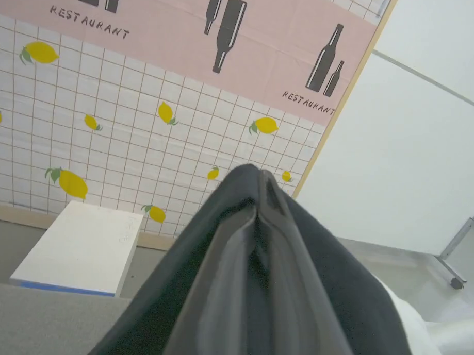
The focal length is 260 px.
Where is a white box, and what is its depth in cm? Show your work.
Location: (82, 247)
Endpoints: (37, 241), (131, 261)
Apparent span = sqrt((131 - 37)^2 + (261 - 241)^2) = 96 px
True span ≈ 22.3 cm
Depth = focal length * true span / apparent span = 260 * 22.3 / 96 = 60.4 cm
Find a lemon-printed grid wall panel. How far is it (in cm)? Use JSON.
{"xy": [124, 138], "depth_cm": 68.9}
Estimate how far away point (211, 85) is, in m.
0.659
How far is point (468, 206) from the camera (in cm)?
124.0
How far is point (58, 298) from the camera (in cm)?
32.9
